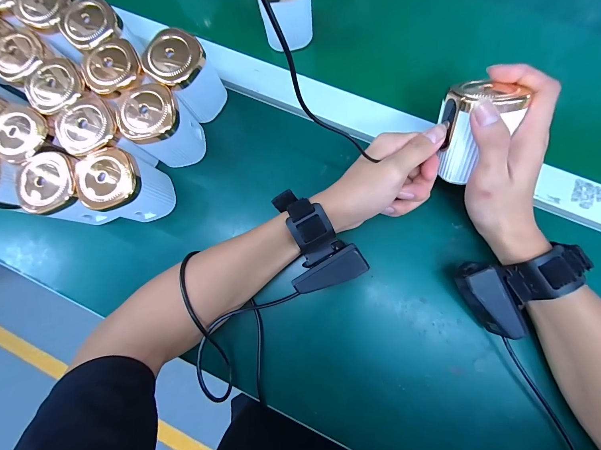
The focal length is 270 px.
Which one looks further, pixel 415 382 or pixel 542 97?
pixel 415 382

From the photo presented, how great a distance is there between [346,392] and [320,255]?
0.470ft

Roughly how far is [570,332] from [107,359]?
0.375m

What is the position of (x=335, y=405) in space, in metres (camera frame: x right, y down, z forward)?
(0.034, 0.178, 0.268)

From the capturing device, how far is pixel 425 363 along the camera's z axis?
26.8 centimetres

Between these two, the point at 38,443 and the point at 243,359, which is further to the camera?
the point at 243,359

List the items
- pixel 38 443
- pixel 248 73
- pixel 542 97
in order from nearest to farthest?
1. pixel 38 443
2. pixel 542 97
3. pixel 248 73

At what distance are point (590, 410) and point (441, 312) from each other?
130 mm

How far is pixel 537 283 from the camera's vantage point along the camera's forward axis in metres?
0.229

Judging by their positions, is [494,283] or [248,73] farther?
[248,73]

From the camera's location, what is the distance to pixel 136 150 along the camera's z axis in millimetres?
276

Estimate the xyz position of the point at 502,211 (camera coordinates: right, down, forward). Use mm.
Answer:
(165, -12, 222)

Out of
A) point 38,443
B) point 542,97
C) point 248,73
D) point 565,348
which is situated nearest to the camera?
point 38,443

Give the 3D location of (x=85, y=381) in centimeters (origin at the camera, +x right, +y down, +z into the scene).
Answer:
(-15.2, 11.0, 19.1)

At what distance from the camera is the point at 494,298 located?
0.235 meters

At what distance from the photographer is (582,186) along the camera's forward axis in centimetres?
27.5

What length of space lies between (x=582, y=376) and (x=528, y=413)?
0.062 meters

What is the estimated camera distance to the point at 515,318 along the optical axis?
233 millimetres

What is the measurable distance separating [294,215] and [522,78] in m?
0.208

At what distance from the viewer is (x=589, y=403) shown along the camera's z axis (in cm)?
22.7

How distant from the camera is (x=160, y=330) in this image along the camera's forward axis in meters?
0.221

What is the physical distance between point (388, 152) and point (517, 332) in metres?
0.190

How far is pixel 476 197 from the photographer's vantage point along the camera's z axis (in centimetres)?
22.3
